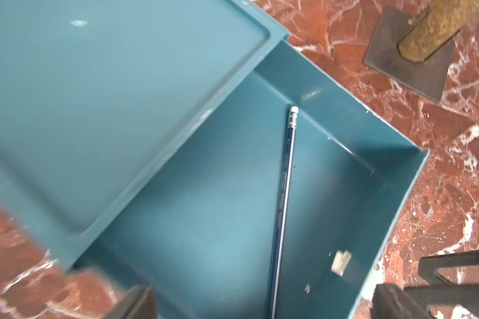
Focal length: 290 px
<question>Is the open drawer at (210, 237) further left than the gripper is?</question>
<answer>Yes.</answer>
<question>How far must you still advance to be level with the open drawer at (210, 237)? Roughly is fine. Answer in a sentence.</question>
<answer>The forward distance from the fingertips along the gripper's axis to the open drawer at (210, 237) is 4 in.</answer>
